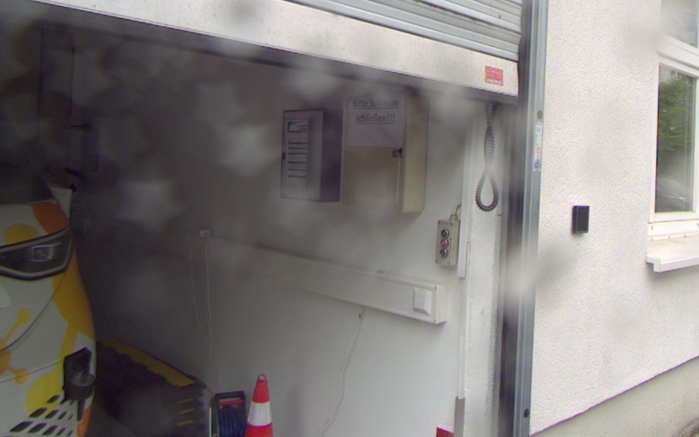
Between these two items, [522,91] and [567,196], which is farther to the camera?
[567,196]

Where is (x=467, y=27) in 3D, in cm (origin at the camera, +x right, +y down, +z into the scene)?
(37, -57, 198)

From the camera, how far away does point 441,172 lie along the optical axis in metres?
2.35

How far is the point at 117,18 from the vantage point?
1.32m

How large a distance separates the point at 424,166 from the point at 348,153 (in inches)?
12.8

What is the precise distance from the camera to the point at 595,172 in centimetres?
254

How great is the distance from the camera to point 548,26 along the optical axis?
7.37 ft

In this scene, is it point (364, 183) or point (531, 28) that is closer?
point (531, 28)

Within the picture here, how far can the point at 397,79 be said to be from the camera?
172cm

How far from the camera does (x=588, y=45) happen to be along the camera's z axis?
243 cm

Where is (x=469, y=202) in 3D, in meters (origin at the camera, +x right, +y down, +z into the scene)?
(0.42, -0.05, 2.23)

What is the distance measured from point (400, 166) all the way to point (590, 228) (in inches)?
32.9

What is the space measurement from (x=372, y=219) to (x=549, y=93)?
81 centimetres

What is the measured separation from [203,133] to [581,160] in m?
1.98

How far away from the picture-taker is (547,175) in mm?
2316

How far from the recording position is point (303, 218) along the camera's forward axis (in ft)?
9.53

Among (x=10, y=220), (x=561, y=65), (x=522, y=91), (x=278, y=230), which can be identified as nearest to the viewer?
(x=522, y=91)

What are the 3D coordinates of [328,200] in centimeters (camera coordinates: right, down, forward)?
(-8, -7, 273)

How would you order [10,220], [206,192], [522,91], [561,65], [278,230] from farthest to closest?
1. [206,192]
2. [278,230]
3. [10,220]
4. [561,65]
5. [522,91]

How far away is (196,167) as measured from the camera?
3.62 metres

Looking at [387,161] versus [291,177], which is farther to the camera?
[291,177]

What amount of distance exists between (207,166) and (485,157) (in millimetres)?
1757

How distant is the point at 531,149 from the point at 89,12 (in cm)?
148
